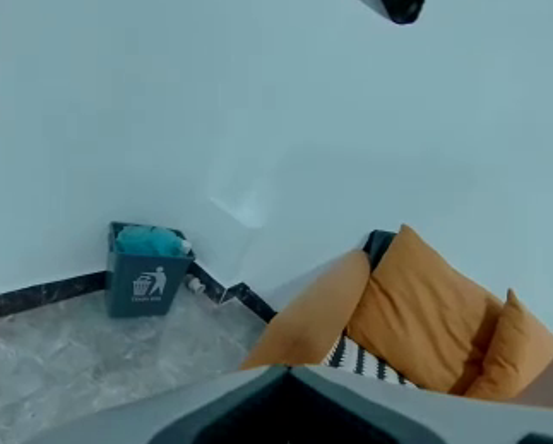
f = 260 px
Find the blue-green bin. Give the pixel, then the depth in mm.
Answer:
(146, 268), 793 millimetres
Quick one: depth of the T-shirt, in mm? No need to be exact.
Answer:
I can't find the T-shirt in this picture.
